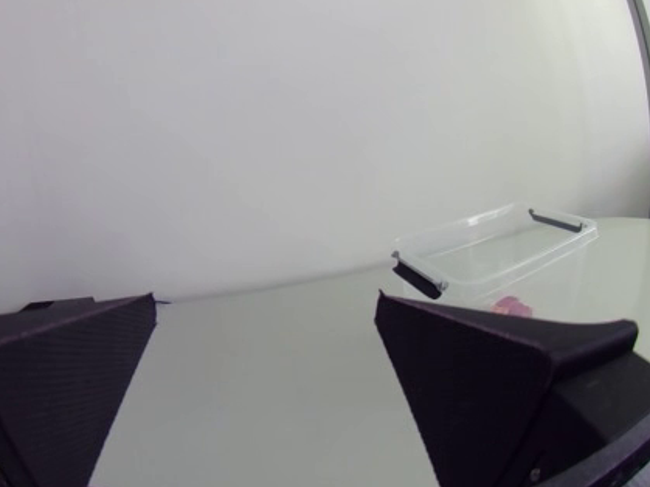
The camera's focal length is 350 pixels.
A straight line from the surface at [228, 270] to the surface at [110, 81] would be twenty-one inches long.
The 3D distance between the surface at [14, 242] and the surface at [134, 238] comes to sixteen inches.
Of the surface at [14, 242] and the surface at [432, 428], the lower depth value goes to the surface at [432, 428].
